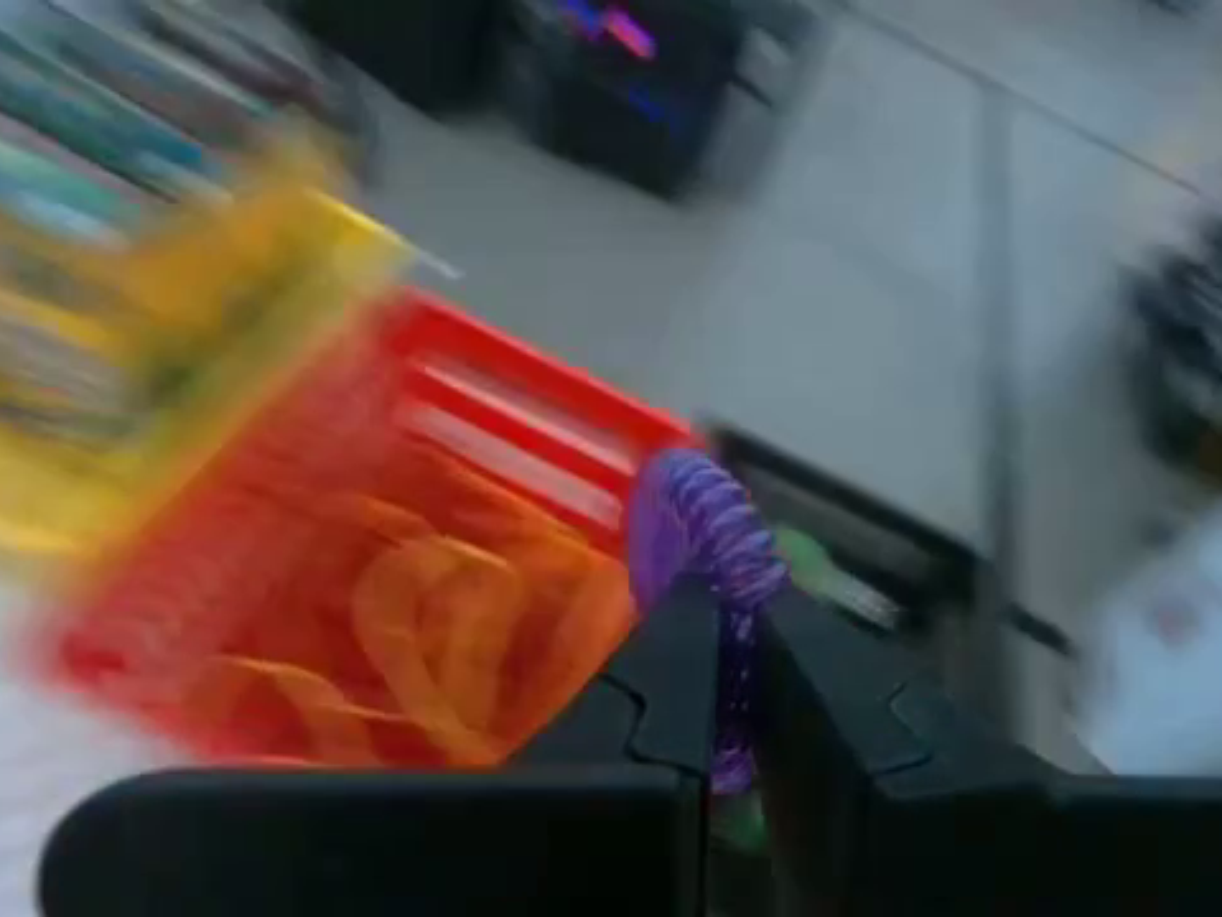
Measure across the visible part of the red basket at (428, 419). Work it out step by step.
Actual size: about 15.3 cm
Opposite edges: (209, 755), (592, 379)
Size in the image = sqrt((592 - 209)^2 + (755 - 379)^2) = 537 px
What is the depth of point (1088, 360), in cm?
260.1
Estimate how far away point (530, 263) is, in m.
1.953
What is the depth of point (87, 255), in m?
0.176
